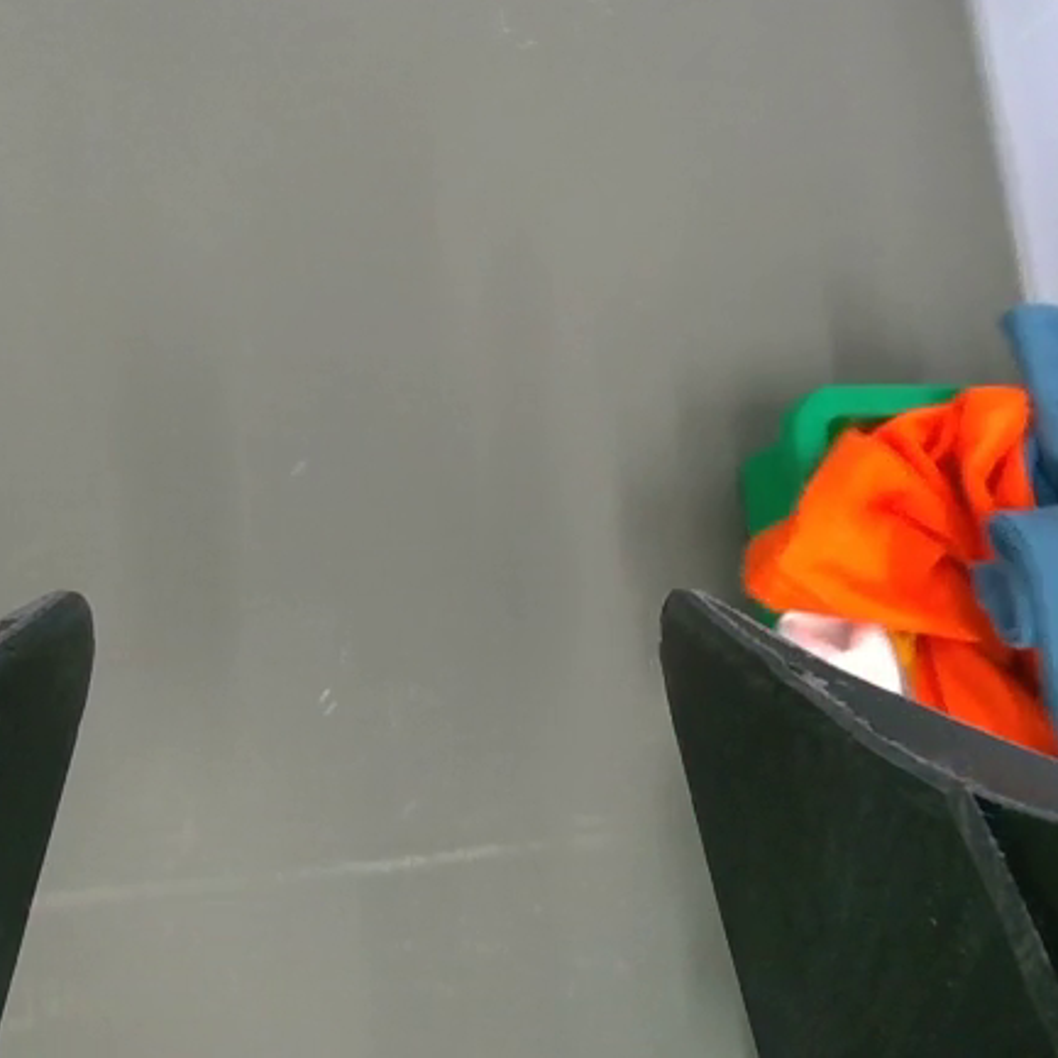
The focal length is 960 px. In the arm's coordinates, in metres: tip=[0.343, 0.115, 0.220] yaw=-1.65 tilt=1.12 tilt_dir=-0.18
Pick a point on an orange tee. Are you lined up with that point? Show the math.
Orange tee: pixel (885, 536)
Where the gripper would land if lowered vertically: (264, 664)
Error right in the picture ~ 0.199 m
Error up in the picture ~ 0.042 m
Picture right, in the arm's axes = (cos(yaw), sin(yaw)) = (cos(-1.65), sin(-1.65)) = (-0.079, -0.997)
Picture up, in the arm's axes = (-sin(yaw), cos(yaw)) = (0.997, -0.079)
Move = error right * picture right + error up * picture up = 0.199 * (-0.079, -0.997) + 0.042 * (0.997, -0.079) = (0.026, -0.202) m
Target = tip + move = (0.343, 0.115) + (0.026, -0.202) = (0.369, -0.087) m
Length of the move = sqrt(0.026**2 + (-0.202)**2) = 0.204 m
Lined up (within 0.02 m)? 0.204 >= 0.02, so no
